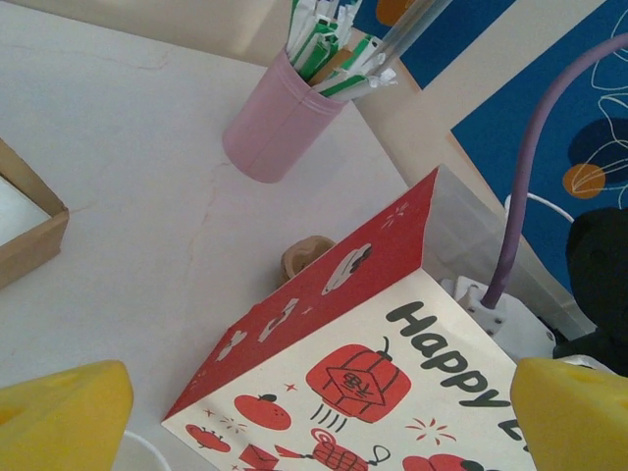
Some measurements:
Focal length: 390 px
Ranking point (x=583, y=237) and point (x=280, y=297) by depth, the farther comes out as point (x=280, y=297).
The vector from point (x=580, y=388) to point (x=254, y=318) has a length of 10.1 inches.
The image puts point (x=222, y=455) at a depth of 11.6 inches.
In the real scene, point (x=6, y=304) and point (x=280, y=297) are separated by 8.0 inches, point to point.
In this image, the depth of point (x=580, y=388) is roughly 2.9 inches.
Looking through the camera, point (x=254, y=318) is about 12.1 inches away.
